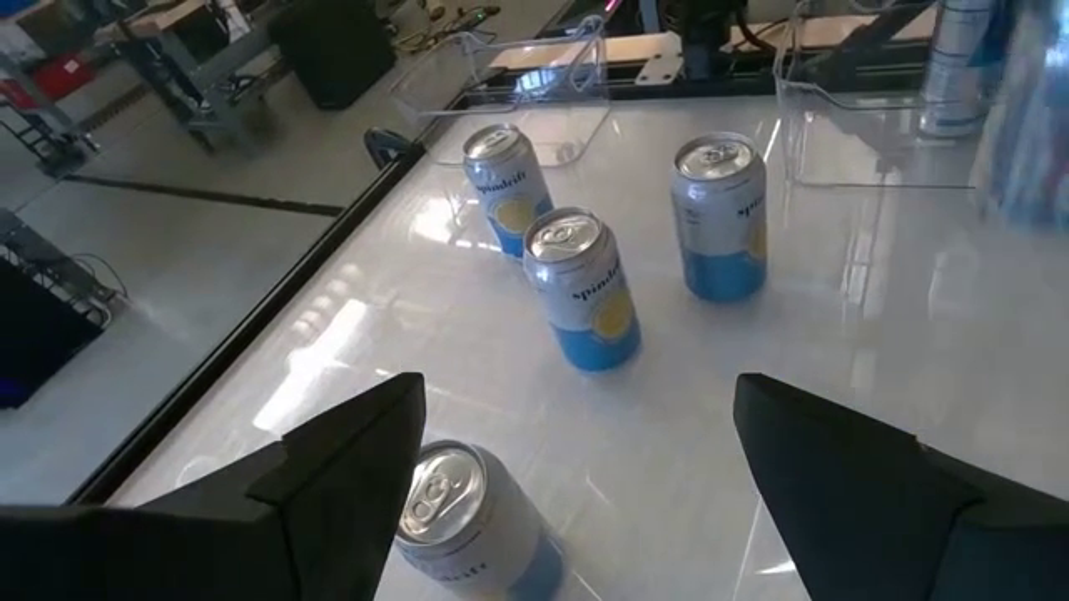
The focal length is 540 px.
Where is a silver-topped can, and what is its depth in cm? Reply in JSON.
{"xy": [503, 169], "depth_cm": 47.4}
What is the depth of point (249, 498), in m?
0.06
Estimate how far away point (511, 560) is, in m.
0.27
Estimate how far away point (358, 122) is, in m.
3.17
